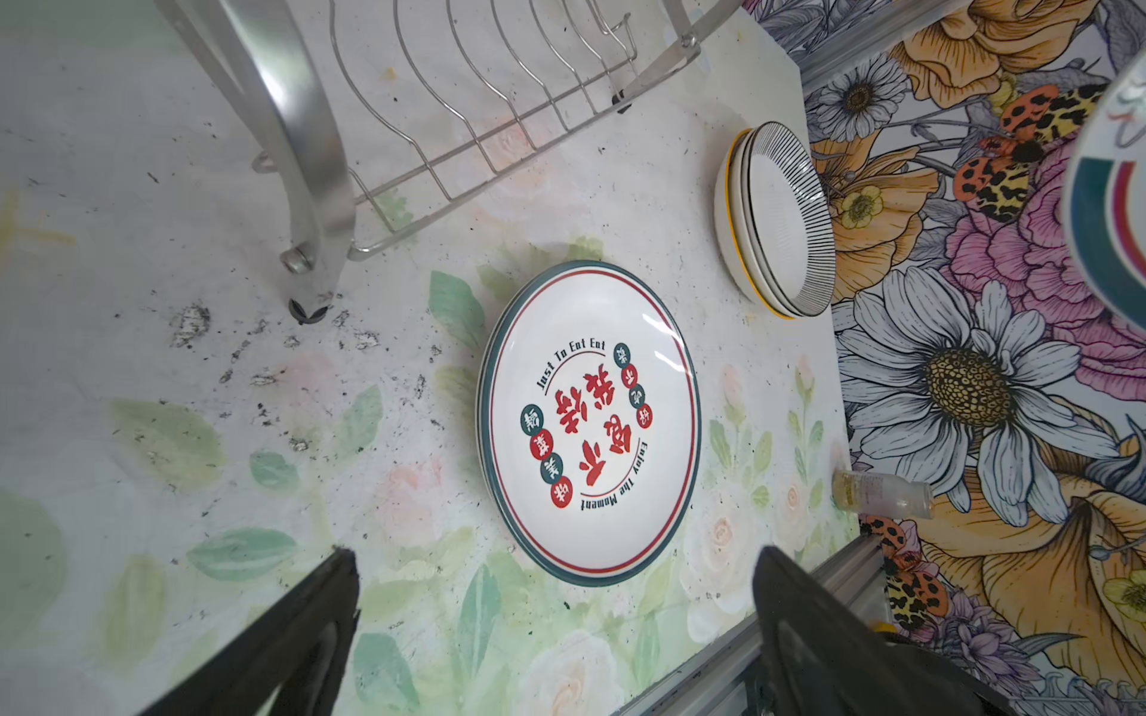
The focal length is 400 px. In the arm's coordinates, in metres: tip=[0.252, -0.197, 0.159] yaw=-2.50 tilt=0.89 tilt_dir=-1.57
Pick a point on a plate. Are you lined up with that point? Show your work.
Plate: at (587, 391)
Spot straight below the gripper: (384, 500)
Error right in the picture ≈ 0.126 m
Error up in the picture ≈ 0.058 m
Picture right, in the arm's axes = (cos(yaw), sin(yaw)) = (cos(-2.50), sin(-2.50)) = (-0.801, -0.598)
Picture up, in the arm's axes = (-sin(yaw), cos(yaw)) = (0.598, -0.801)
Move = error right × picture right + error up × picture up = 0.126 × (-0.801, -0.598) + 0.058 × (0.598, -0.801) = (-0.066, -0.122) m
Target = tip + move = (0.252, -0.197) + (-0.066, -0.122) = (0.186, -0.319) m
Length of the move = √((-0.066)² + (-0.122)²) = 0.139 m
Lined up (within 0.02 m)? 0.139 ≥ 0.02, so no
